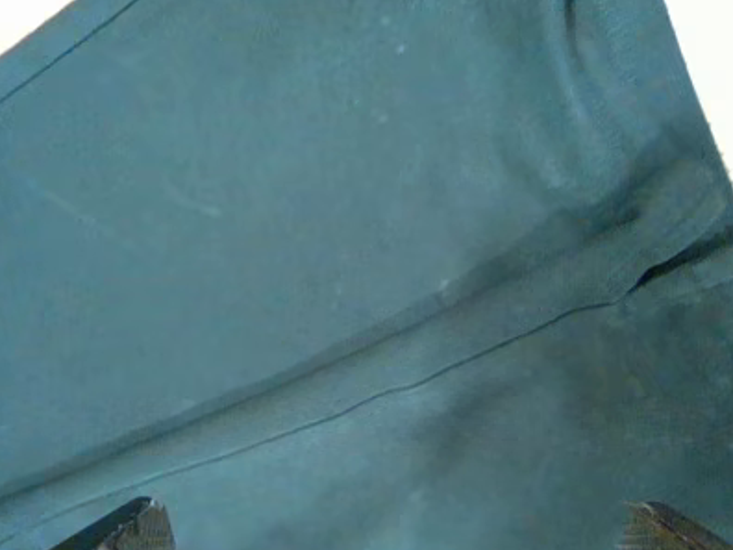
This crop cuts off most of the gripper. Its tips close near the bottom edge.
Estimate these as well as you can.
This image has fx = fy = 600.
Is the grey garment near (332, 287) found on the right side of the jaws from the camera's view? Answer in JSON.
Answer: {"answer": false}
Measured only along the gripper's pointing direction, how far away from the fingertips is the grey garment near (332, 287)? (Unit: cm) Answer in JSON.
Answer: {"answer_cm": 15.5}
